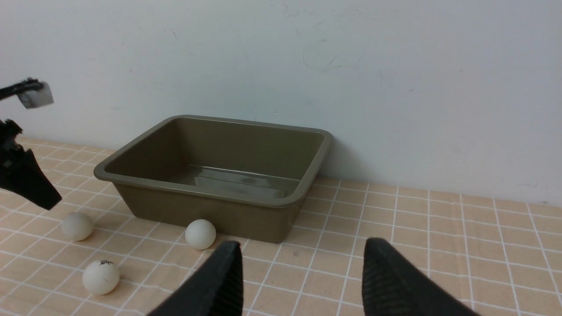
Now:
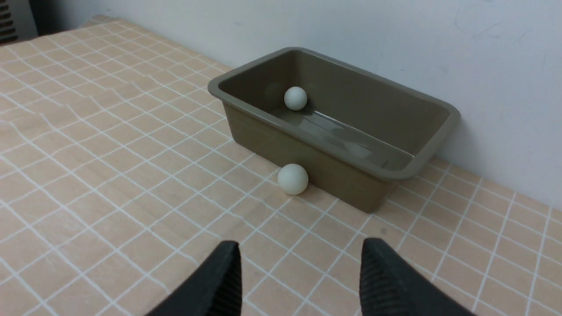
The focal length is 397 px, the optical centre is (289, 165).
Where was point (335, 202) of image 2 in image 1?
[246, 242]
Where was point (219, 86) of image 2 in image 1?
[106, 169]
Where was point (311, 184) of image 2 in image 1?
[219, 234]
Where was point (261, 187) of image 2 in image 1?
[171, 251]
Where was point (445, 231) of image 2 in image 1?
[348, 237]
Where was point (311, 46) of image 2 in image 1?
[190, 111]
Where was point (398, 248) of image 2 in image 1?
[310, 264]
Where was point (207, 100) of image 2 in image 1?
[100, 187]
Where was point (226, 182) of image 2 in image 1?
[135, 258]
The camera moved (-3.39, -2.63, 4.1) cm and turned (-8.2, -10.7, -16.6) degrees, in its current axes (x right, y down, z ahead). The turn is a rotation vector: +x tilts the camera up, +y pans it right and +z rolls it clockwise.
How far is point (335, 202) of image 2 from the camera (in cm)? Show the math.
Match in image 1: (246, 242)
Lens distortion: small
With the camera's turn undone = (246, 242) rotated by (8.2, 10.7, 16.6) degrees = (308, 180)
Parallax in x = 308 - 335 = -27 px
Pixels from centre = 308 - 289 = 19 px
Depth = (focal length · move right - pixels from centre · move ahead) / parallax = (397 · (-3.39) - 19 · 4.1) / (-27) = (-1345.83 - 77.9) / (-27) = -1423.73 / (-27) = 52.7 cm
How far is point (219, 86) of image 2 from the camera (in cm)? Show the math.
Match in image 1: (106, 169)
Lens distortion: small
With the camera's turn undone = (106, 169) rotated by (8.2, 10.7, 16.6) degrees = (201, 74)
Parallax in x = 201 - 219 = -18 px
Pixels from centre = 201 - 289 = -88 px
Depth = (focal length · move right - pixels from centre · move ahead) / parallax = (397 · (-3.39) - (-88) · 4.1) / (-18) = (-1345.83 - (-360.8)) / (-18) = -985.03 / (-18) = 54.7 cm
